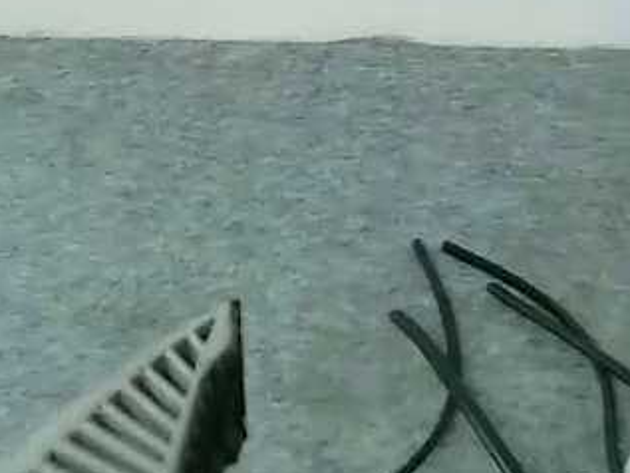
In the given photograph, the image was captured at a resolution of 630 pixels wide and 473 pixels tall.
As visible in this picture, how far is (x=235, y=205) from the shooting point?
449mm

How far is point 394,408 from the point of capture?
363mm

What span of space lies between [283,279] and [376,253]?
46mm

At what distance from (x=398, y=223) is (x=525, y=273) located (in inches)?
2.56

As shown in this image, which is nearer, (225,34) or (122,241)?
(122,241)

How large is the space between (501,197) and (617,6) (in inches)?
6.34

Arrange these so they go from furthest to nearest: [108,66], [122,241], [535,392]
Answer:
1. [108,66]
2. [122,241]
3. [535,392]

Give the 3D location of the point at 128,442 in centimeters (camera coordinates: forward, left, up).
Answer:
(9.6, 2.0, -2.1)

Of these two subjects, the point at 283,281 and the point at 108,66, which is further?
the point at 108,66

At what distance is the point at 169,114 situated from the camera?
50.4cm

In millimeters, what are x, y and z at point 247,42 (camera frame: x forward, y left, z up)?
(543, 42, 119)

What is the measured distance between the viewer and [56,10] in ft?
1.936

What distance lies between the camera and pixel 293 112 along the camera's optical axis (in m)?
0.495

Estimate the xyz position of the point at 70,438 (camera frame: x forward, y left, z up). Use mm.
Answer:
(96, 25, -21)

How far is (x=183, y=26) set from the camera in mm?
580

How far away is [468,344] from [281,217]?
0.374 feet

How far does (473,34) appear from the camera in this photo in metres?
0.544

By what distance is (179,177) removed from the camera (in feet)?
1.530

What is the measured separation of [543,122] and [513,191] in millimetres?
55

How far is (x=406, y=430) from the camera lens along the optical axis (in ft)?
1.171

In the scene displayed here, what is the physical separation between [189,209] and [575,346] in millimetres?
197

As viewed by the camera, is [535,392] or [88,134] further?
[88,134]

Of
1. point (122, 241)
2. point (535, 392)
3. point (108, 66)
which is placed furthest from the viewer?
point (108, 66)
